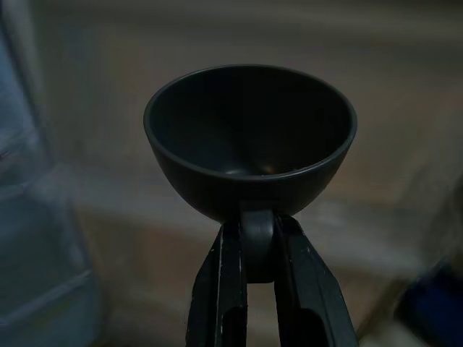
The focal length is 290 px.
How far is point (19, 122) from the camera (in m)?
0.387
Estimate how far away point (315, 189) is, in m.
0.102
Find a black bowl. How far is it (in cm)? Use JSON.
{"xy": [241, 135], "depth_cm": 17.0}
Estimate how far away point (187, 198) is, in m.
0.112
